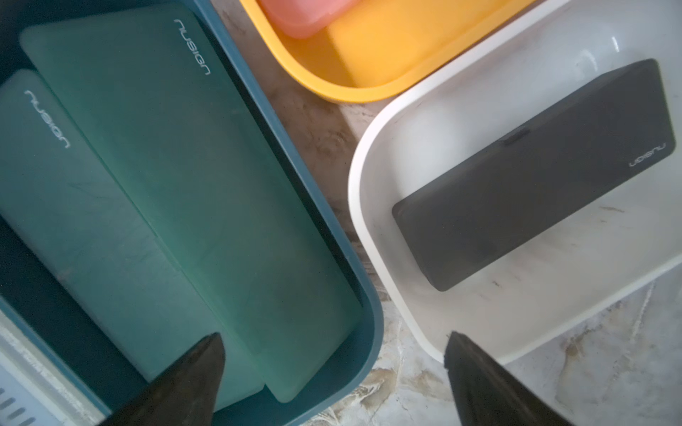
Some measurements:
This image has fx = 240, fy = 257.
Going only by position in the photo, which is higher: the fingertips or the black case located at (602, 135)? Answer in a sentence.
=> In the photo, the black case located at (602, 135) appears higher than the fingertips.
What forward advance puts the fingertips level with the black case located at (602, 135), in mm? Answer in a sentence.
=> Counting only the direction the gripper points, the black case located at (602, 135) is ahead of the jaw tips by 109mm.
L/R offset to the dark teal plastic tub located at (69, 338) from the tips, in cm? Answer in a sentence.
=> The side-to-side move that centers the gripper on the dark teal plastic tub located at (69, 338) is 15.0cm to the left.
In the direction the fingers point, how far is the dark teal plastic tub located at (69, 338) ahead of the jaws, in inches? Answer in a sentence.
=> The forward distance from the fingertips along the approach axis to the dark teal plastic tub located at (69, 338) is 1.0in.
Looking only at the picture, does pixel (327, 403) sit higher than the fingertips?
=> No.
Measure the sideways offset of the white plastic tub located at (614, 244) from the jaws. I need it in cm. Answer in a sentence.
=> Measured sideways from the fingers, the position of the white plastic tub located at (614, 244) is 19.6cm to the right.
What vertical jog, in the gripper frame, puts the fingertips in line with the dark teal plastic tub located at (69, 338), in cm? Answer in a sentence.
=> The gripper's vertical error to the dark teal plastic tub located at (69, 338), expressed in its own frame, is 3.1cm down.
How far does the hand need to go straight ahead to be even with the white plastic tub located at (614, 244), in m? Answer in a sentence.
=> Along where the gripper points, the separation between its tips and the white plastic tub located at (614, 244) is 0.080m.
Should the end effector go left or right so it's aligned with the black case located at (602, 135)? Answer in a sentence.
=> Relative to the gripper, the black case located at (602, 135) is on the right.
